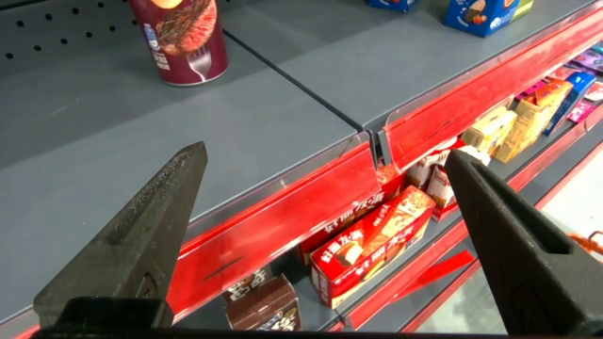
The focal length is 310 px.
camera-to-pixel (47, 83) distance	11.3 inches
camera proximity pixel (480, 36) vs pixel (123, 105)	pixel (123, 105)
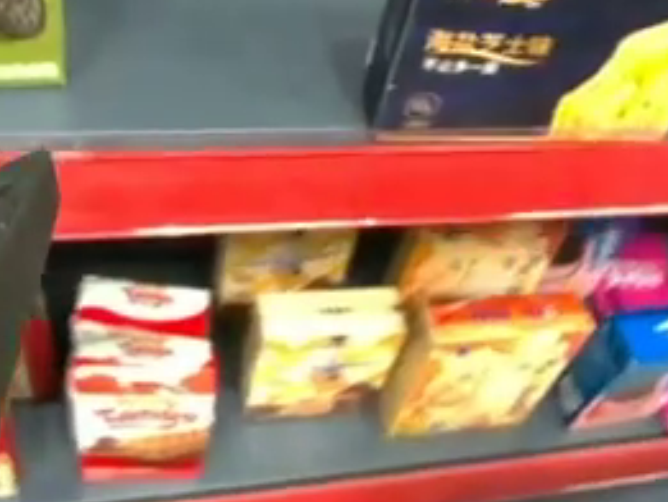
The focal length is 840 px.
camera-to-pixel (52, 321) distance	25.1 inches
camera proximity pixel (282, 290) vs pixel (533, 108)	pixel (533, 108)
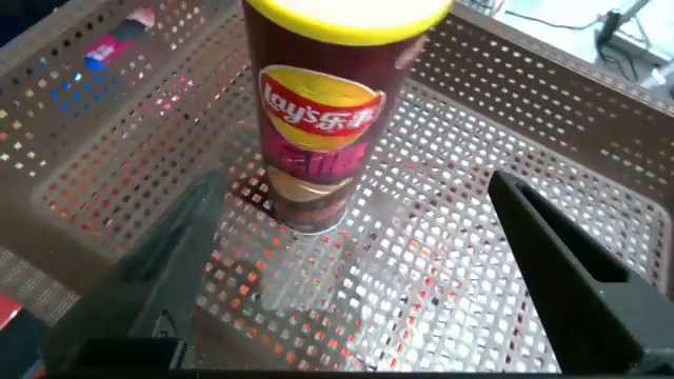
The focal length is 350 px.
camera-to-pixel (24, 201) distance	10.2 inches
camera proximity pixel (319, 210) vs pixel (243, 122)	pixel (319, 210)
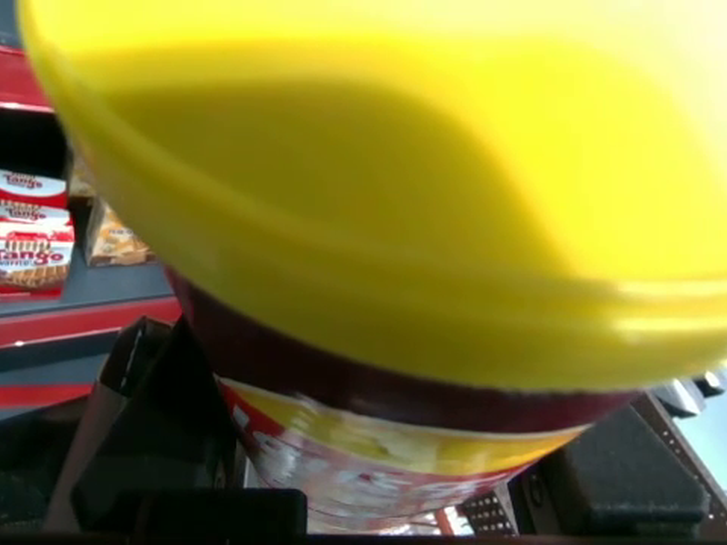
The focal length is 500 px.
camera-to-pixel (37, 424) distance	12.2 inches
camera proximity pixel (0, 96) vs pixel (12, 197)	pixel (0, 96)
